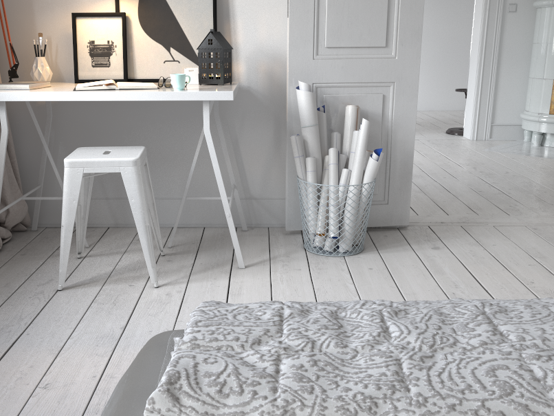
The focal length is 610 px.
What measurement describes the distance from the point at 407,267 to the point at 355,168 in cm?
52

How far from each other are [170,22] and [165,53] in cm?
15

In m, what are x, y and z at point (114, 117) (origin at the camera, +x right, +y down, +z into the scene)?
(-0.85, -0.47, 3.15)

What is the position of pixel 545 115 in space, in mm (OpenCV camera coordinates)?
(2474, -849, 5762)

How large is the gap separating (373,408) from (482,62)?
6.00 m

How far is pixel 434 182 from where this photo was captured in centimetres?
441

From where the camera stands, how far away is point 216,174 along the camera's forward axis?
2588 millimetres

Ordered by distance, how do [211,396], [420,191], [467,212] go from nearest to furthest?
[211,396] → [467,212] → [420,191]

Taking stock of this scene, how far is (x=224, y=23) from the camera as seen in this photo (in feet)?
9.98

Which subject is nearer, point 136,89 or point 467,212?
point 136,89

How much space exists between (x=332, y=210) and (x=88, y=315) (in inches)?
47.8

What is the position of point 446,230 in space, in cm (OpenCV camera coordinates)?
(90, 12, 329)

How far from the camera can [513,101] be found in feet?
20.4

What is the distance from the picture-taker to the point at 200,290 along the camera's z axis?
245 centimetres

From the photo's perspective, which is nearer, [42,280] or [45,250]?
[42,280]

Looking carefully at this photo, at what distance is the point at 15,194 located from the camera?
304 cm

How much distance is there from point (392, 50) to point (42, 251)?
197 cm

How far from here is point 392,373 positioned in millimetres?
698

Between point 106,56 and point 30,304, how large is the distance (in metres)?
1.30

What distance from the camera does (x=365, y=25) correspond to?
297cm

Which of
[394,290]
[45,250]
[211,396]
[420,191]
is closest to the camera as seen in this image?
[211,396]

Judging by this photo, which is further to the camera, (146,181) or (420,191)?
(420,191)

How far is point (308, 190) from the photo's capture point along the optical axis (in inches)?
110
